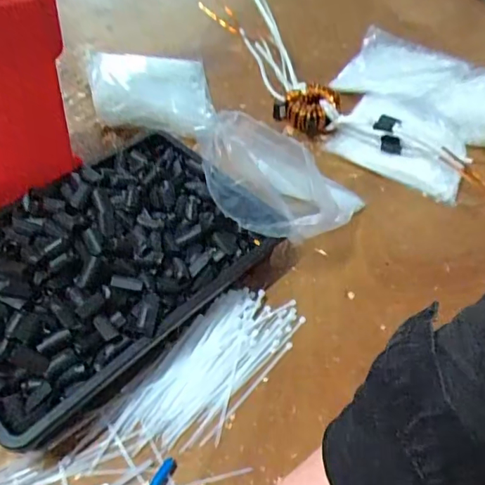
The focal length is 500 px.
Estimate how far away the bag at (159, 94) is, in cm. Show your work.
Endpoints: (90, 89), (211, 101)
True size ≈ 18.3 cm
Apparent size = √((211 - 90)² + (101 - 89)²) = 122 px
Depth = focal length · true size / apparent size = 500 · 18.3 / 122 = 75.0 cm
